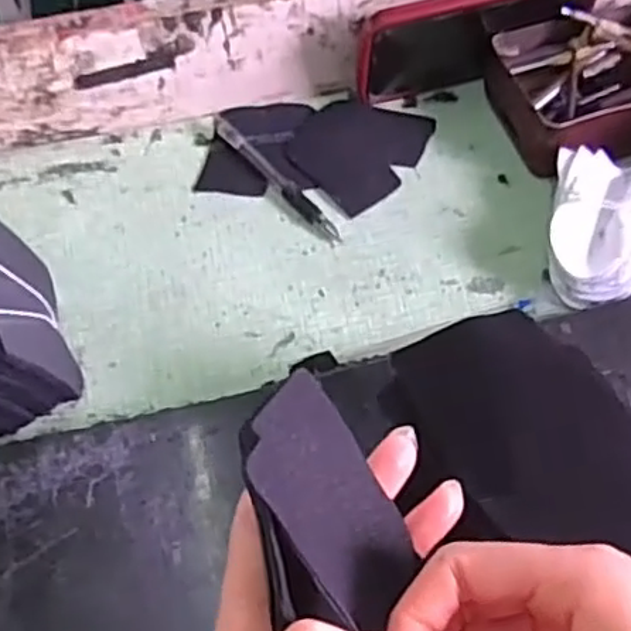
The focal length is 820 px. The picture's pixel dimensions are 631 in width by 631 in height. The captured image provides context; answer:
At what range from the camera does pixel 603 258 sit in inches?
18.68

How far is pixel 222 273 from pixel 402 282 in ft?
0.369

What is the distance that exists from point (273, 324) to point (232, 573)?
265 mm

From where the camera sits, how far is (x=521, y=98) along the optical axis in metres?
0.540

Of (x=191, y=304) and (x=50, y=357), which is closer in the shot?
(x=50, y=357)

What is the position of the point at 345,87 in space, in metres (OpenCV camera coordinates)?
(0.023, -0.161, 0.606)

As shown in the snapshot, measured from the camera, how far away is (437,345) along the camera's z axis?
363 millimetres

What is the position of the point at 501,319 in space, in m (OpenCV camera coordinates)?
(0.084, 0.002, 0.365)

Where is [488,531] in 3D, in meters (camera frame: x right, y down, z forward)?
(0.070, 0.087, 0.320)

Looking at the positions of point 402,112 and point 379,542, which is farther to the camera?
point 402,112

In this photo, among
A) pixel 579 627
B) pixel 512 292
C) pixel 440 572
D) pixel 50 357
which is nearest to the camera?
pixel 579 627

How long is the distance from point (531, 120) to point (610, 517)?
30.0cm

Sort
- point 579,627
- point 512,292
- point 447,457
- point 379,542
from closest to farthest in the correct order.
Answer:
point 579,627 → point 379,542 → point 447,457 → point 512,292

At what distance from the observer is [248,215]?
1.790ft

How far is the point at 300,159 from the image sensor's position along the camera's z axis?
565 millimetres

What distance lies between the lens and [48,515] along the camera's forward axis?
0.411 meters

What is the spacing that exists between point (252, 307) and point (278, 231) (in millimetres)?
60

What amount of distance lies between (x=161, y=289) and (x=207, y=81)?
155 millimetres

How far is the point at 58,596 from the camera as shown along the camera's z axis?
15.21 inches

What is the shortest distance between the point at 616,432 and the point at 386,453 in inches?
4.54

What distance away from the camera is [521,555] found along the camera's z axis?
0.239m

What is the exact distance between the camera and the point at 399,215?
0.543m

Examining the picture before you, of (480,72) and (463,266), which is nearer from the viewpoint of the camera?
(463,266)
